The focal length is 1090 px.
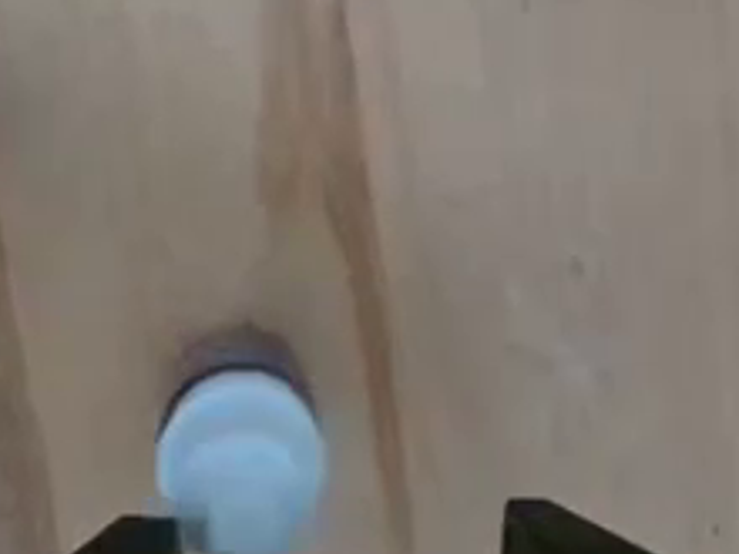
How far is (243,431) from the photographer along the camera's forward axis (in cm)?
11.3

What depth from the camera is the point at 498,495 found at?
148 mm

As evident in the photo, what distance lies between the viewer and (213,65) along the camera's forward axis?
13.6 centimetres

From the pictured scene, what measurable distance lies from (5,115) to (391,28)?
5.0cm

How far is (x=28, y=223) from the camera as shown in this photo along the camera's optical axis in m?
0.135

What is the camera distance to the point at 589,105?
14.5cm

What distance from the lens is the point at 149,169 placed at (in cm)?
13.6

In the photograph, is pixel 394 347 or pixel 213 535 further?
pixel 394 347

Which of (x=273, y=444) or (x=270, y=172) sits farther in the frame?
(x=270, y=172)

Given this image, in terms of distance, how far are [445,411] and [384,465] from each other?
0.011 meters

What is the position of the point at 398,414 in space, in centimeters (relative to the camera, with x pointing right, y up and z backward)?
(0.3, -1.8, -14.4)

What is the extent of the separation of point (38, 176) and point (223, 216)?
24 mm

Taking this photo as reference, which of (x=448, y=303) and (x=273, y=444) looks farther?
(x=448, y=303)

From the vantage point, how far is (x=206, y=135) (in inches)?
5.39

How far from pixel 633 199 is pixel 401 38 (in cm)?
3.7

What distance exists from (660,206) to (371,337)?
0.136 feet

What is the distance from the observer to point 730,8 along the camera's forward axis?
0.481 feet

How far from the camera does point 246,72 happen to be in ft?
0.449

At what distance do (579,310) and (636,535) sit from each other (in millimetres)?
33

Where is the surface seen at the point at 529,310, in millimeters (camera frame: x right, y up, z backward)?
(20, -5, -146)

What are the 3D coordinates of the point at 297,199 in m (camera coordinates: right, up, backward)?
(-0.010, 0.010, -0.139)
